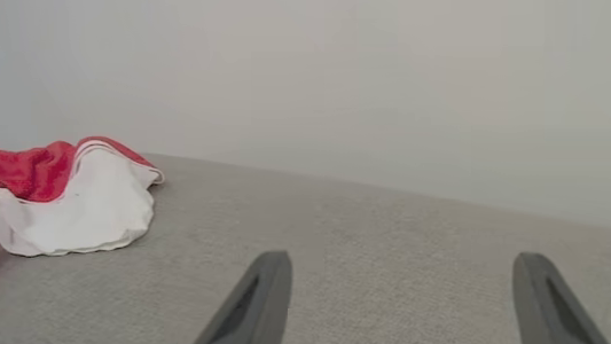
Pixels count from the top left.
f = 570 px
Estimate the camera's range to point (307, 112). (in inches) Use a full sentence.
=> The depth of point (307, 112) is 26.2 inches.
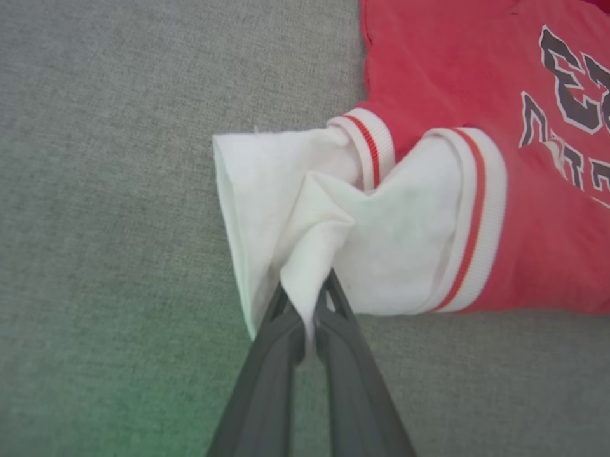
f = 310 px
Estimate the camera's range to point (571, 75). (in inches) Use a full sentence.
=> The depth of point (571, 75) is 7.4 inches.
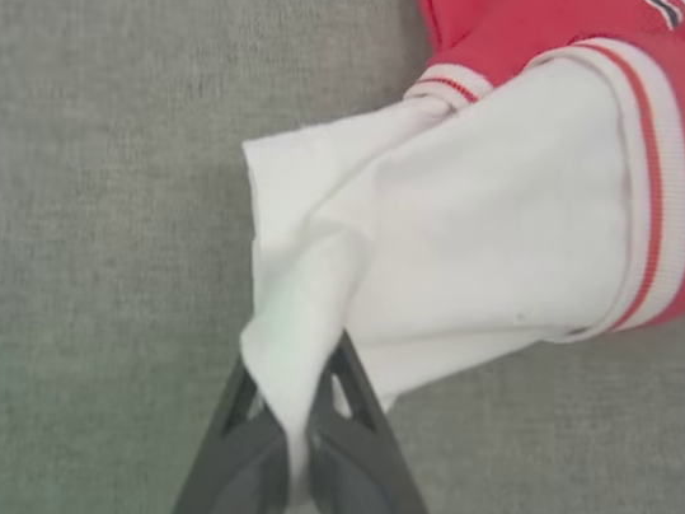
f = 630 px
Estimate the camera's range to point (446, 407). (in inches) Use a full sentence.
=> The depth of point (446, 407) is 6.0 inches.
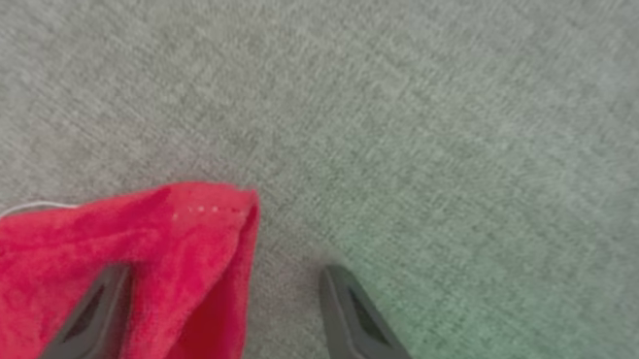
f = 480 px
Estimate the camera's range to the garment at pixel (200, 218). (in inches) Use a full sentence.
=> The depth of the garment at pixel (200, 218) is 3.4 inches.
